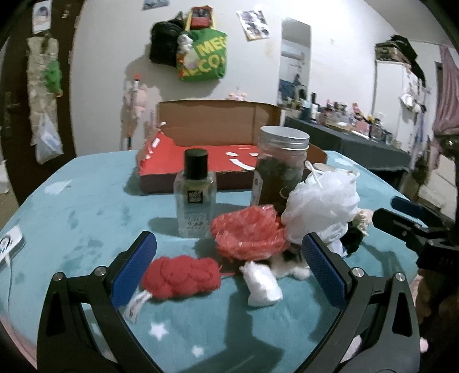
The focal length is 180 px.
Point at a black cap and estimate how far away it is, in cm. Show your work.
Pixel: (195, 157)
Opposite edges: (196, 148), (196, 179)
Apparent size = 179 - 148 = 31 px
Physical size: about 3.0 cm
Distance = focal length * physical size / apparent size = 180 * 3.0 / 31 = 17.4 cm
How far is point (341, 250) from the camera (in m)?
0.168
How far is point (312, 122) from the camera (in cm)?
117.1
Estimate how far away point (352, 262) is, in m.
0.165
